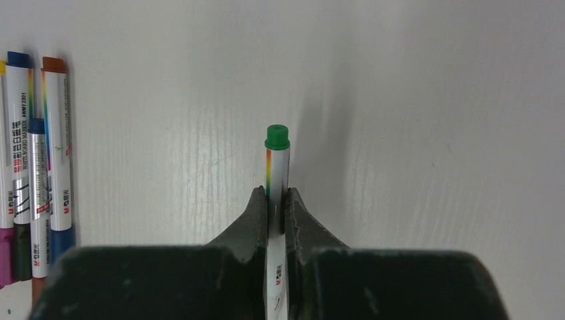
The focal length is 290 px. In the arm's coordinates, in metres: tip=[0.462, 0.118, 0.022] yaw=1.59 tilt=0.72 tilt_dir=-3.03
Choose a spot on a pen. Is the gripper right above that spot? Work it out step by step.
Pen: pixel (277, 175)
Where the gripper would land: (280, 186)
Offset right in the picture ≈ 0.002 m
Offset up in the picture ≈ 0.015 m
Picture right, in the arm's axes = (cos(yaw), sin(yaw)) = (cos(1.59), sin(1.59)) = (-0.019, 1.000)
Picture up, in the arm's axes = (-sin(yaw), cos(yaw)) = (-1.000, -0.019)
Move = offset right × picture right + offset up × picture up = 0.002 × (-0.019, 1.000) + 0.015 × (-1.000, -0.019) = (-0.015, 0.002) m
Target = tip + move = (0.462, 0.118) + (-0.015, 0.002) = (0.447, 0.120) m
Distance to move = √((-0.015)² + 0.002²) = 0.015 m
Lined up (within 0.02 m)? 0.015 < 0.02, so yes
